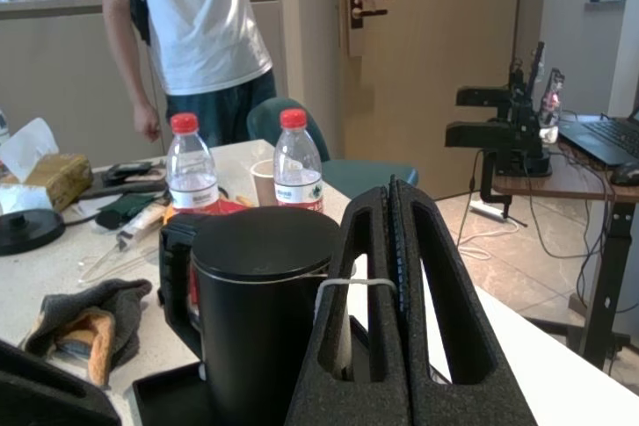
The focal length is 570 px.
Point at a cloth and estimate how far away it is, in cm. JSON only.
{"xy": [87, 328], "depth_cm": 63.2}
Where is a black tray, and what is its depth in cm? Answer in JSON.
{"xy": [166, 425], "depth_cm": 52.0}
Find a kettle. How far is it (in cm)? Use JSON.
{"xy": [258, 328], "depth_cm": 41.3}
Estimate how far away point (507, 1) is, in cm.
264.3
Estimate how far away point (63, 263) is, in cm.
82.4
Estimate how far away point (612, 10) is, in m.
3.11
